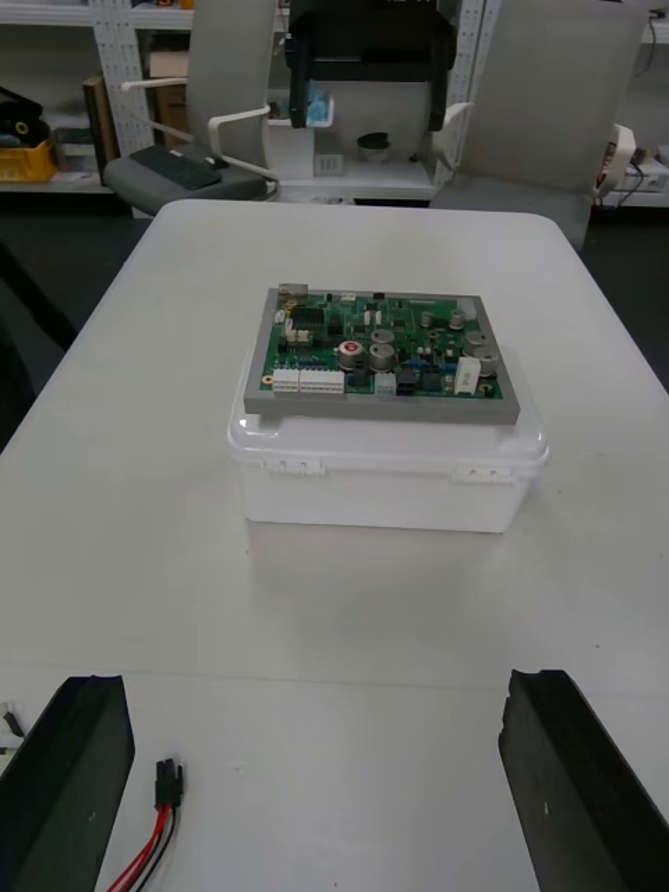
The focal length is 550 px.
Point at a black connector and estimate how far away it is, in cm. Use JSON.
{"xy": [167, 778], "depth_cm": 33.1}
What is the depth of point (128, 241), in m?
2.43
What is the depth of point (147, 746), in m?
0.35
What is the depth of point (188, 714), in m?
0.36
